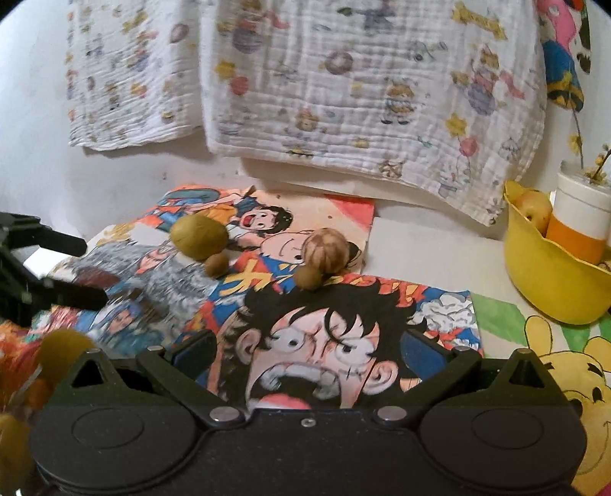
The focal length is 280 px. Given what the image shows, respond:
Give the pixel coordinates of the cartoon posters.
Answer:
(439, 317)

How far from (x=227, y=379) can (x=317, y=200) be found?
0.303 metres

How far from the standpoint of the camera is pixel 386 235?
378 mm

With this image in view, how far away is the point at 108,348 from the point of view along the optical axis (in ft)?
0.674

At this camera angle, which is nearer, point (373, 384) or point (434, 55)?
point (373, 384)

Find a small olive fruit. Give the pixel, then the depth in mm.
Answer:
(216, 264), 292 mm

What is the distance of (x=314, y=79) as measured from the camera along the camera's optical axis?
1.022ft

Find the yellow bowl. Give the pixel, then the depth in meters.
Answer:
(535, 275), 0.232 meters

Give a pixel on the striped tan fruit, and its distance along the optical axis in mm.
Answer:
(325, 250), 288 mm

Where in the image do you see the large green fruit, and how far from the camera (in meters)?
(198, 239), 0.302 meters

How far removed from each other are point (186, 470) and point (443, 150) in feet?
1.232

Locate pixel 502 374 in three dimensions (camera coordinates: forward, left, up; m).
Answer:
(0.064, -0.056, -0.032)

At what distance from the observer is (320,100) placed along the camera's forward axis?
1.069 ft

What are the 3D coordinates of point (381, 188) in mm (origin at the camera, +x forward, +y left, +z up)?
(383, -100, 105)

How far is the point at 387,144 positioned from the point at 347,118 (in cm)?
6.1

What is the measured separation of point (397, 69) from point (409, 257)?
0.773ft

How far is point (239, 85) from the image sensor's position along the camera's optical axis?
0.312 meters

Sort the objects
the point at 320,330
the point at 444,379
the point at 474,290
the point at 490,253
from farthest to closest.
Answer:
the point at 490,253
the point at 474,290
the point at 320,330
the point at 444,379

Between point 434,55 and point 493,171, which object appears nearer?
point 434,55

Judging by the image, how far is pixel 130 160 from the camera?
20.16 inches

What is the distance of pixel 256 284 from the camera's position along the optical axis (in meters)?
0.294

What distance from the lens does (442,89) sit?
0.268 m
